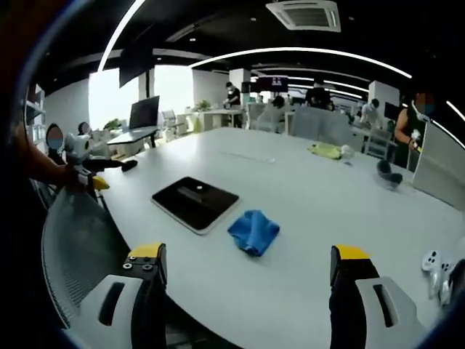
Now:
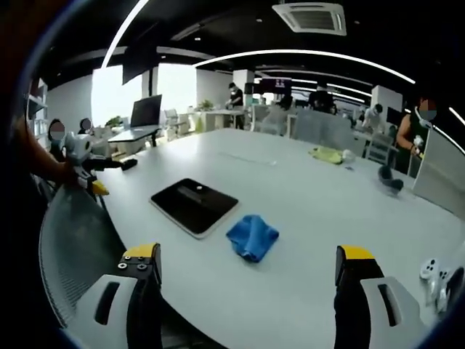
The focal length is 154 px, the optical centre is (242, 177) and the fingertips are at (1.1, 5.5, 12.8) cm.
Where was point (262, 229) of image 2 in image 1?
[264, 224]
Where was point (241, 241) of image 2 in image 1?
[243, 236]
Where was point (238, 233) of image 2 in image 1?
[240, 228]
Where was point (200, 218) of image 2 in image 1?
[201, 214]
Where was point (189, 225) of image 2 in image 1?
[190, 221]
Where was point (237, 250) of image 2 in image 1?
[240, 245]
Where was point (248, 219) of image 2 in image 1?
[249, 214]
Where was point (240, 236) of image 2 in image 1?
[242, 231]
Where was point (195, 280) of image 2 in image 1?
[199, 276]
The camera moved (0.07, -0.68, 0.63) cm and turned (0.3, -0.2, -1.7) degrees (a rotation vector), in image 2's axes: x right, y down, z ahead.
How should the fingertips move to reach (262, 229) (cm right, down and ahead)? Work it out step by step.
In image 1: (264, 224)
Lens distortion: small
Without the rotation = (264, 224) rotated by (-0.3, 0.2, 1.7) degrees = (263, 226)
Parallax in y = 226 - 229 = -3 px, too small to triangulate
Depth ≈ 29.4 cm
Right of the camera ≈ 4.2 cm
Down from the camera ≈ 10.4 cm
From the fingertips = (right, down, depth) - fingertips = (4.2, 10.4, 29.4) - (1.1, 5.5, 12.8) = (3.1, 4.9, 16.6) cm
Between the fingers? no
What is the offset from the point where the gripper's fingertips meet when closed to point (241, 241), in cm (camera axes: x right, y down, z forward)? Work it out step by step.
In image 1: (243, 236)
Lens distortion: small
Without the rotation = (243, 236) rotated by (-0.3, 0.2, 1.7) degrees = (242, 237)
Parallax in y = 237 - 241 = -4 px, too small to triangulate
Depth ≈ 28.0 cm
Right of the camera ≈ -0.1 cm
Down from the camera ≈ 12.5 cm
From the fingertips = (right, down, depth) - fingertips = (-0.1, 12.5, 28.0) - (1.1, 5.5, 12.8) = (-1.2, 7.0, 15.2) cm
Between the fingers? no
